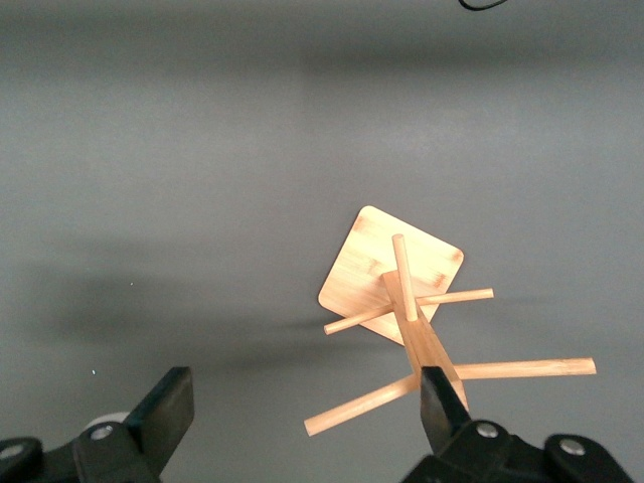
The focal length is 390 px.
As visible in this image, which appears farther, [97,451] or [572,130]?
[572,130]

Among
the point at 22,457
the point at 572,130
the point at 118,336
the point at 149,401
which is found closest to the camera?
the point at 22,457

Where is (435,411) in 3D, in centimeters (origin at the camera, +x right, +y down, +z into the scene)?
(3.8, 5.8, 13.3)

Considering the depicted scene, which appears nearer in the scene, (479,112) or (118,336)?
(479,112)

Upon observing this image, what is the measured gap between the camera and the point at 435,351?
10.81 inches

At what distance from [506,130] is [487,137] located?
0.090ft

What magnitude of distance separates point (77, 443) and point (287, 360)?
509 millimetres

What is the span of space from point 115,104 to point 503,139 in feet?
1.840

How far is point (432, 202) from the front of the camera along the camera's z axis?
1.821ft

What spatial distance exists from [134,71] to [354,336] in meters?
0.505

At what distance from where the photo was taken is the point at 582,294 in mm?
556

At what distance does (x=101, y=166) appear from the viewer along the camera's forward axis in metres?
0.578

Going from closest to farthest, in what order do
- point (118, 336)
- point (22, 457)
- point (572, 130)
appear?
point (22, 457)
point (572, 130)
point (118, 336)

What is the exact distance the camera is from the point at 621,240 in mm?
545

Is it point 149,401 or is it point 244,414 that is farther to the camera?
point 244,414

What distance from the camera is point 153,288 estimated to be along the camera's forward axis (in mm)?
594

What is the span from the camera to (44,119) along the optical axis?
22.64 inches

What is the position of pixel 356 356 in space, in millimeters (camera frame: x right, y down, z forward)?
(48, 171, 587)

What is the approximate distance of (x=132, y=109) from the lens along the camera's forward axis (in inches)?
22.28

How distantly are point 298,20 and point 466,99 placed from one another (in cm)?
25.8

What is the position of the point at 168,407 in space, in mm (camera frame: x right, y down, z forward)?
(-52, 55, 129)

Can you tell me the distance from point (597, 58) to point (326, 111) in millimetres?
372

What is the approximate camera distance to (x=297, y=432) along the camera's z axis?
1.989ft
